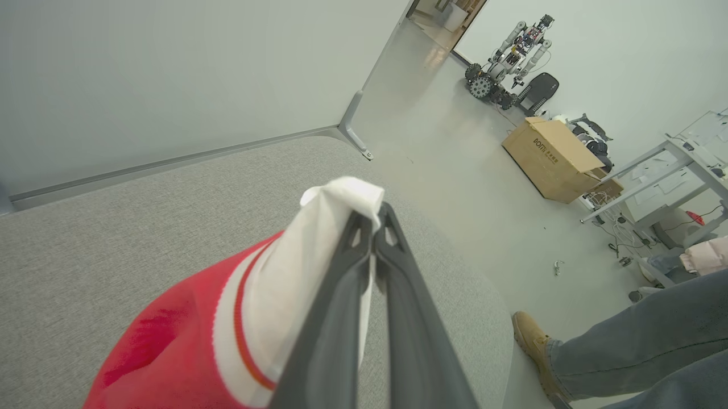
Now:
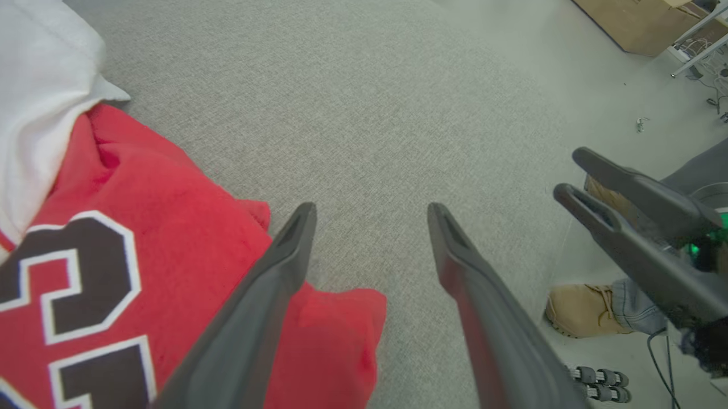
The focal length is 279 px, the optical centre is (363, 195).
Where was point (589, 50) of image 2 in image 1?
[517, 195]
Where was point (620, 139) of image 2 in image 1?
[540, 281]
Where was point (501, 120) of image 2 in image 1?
[448, 334]
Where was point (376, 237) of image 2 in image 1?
out of view
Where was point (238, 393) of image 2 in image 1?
on the gripper
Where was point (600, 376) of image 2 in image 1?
out of view
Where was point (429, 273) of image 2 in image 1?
out of view
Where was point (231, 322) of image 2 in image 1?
on the gripper
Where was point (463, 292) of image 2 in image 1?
on the gripper
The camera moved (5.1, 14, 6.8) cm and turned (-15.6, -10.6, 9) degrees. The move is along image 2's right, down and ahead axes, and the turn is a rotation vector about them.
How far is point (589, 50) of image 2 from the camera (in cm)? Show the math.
Match in image 1: (517, 195)
Lens distortion: too large to triangulate
Depth ≈ 140.1 cm
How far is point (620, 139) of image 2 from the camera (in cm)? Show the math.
Match in image 1: (540, 281)
Lens distortion: too large to triangulate
Depth ≈ 105.2 cm
